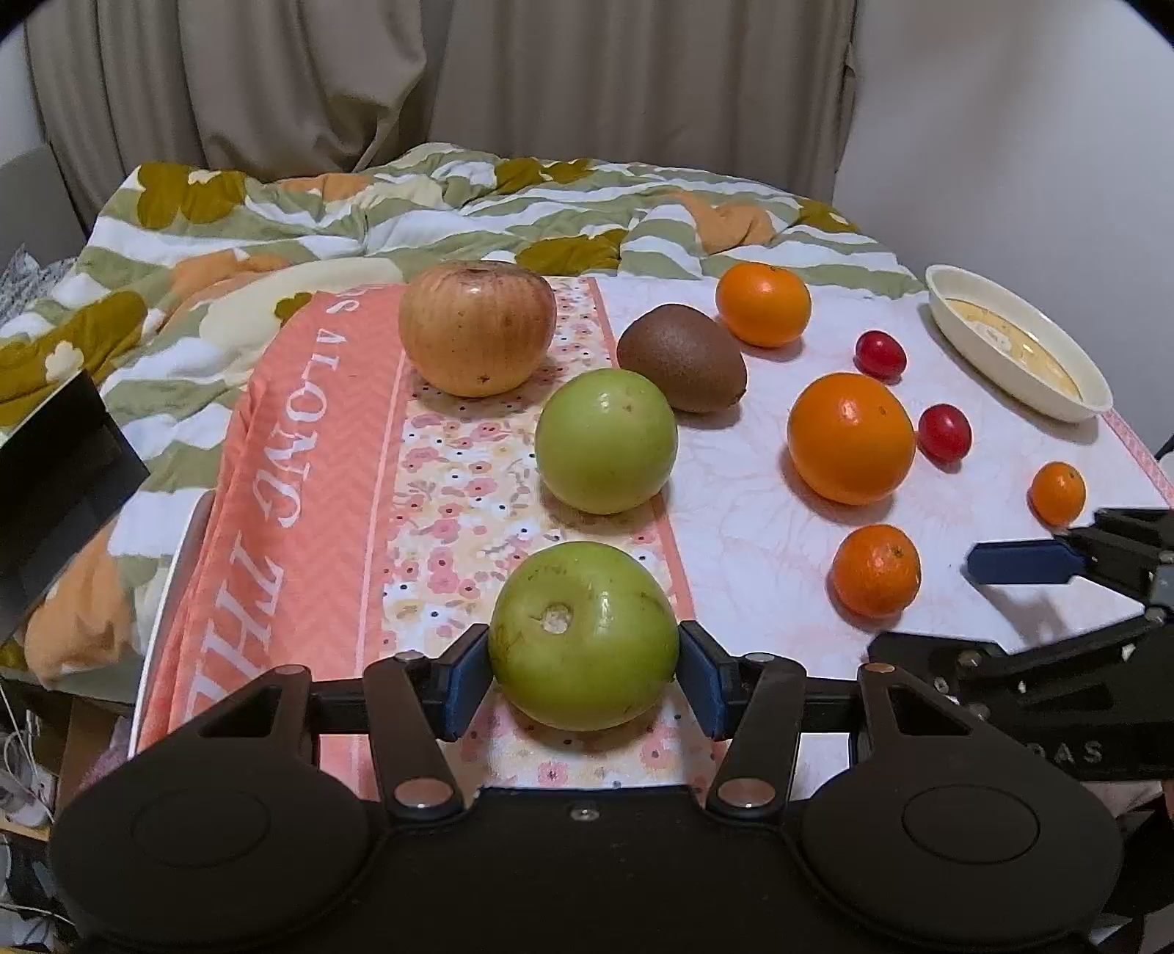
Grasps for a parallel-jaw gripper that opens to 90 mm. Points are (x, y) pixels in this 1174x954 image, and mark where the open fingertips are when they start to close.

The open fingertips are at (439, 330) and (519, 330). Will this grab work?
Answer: No

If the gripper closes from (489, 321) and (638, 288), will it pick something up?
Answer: No

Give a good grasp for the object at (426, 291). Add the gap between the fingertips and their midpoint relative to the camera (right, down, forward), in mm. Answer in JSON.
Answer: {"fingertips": [[388, 357], [560, 312]], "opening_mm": 84, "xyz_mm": [-49, -82, 237]}

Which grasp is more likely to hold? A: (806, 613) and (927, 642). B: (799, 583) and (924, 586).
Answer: B

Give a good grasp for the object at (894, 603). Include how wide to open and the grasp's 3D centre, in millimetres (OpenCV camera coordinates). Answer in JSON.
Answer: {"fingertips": [[812, 538], [918, 633]], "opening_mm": 58, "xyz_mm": [109, 28, 193]}

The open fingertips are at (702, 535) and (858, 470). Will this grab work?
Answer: No

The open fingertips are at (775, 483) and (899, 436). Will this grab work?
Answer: Yes

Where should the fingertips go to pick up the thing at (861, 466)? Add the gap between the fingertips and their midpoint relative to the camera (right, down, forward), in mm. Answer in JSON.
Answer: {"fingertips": [[765, 444], [919, 480]], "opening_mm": 79, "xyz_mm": [114, -22, 221]}

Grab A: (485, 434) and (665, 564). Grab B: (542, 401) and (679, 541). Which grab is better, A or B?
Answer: B

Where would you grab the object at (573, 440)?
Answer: [[510, 449], [701, 476]]

